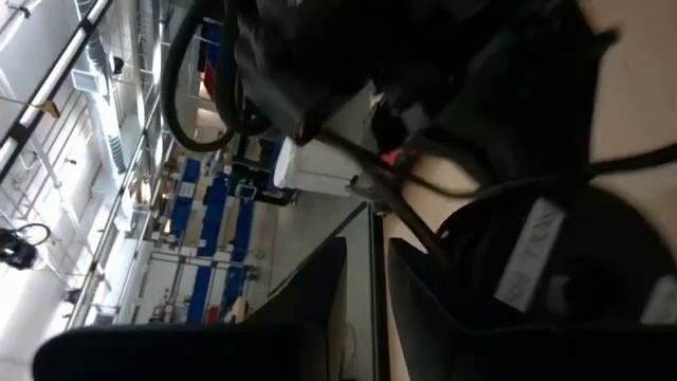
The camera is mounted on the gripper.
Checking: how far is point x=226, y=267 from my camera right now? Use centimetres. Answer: 534.6 centimetres.
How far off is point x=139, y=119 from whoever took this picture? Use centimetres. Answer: 545.2 centimetres.
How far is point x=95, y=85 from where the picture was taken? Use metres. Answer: 4.465 metres.
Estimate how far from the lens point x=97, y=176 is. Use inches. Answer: 200.1 inches.
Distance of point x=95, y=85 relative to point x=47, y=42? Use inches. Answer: 38.5 inches.
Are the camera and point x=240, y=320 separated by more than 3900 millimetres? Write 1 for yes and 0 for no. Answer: 0
